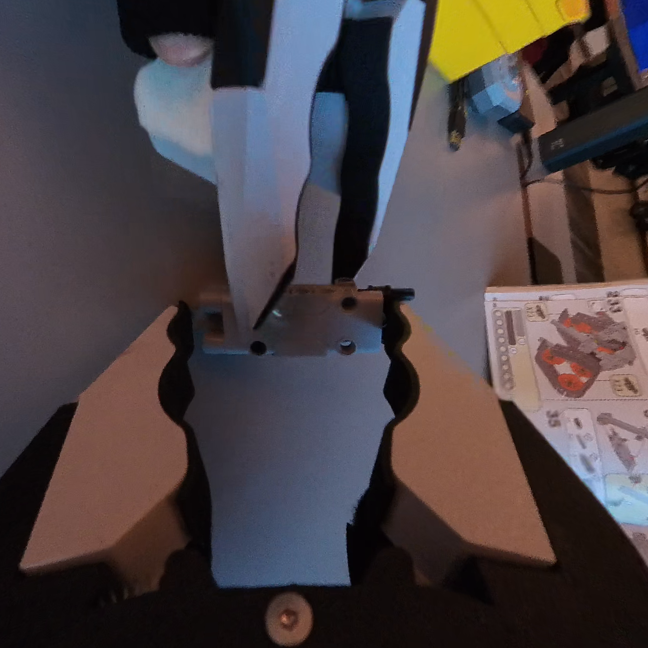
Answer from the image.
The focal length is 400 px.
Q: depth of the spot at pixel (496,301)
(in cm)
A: Looks like 36.2 cm.
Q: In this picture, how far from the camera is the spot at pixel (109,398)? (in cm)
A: About 8.7 cm.
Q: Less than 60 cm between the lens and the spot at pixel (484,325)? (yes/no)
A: Yes.
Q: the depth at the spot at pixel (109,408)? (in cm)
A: Approximately 8.4 cm.
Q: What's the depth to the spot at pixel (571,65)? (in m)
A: 4.643 m, roughly.
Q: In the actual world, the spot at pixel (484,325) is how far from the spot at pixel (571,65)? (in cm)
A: It comes to 564.4 cm.
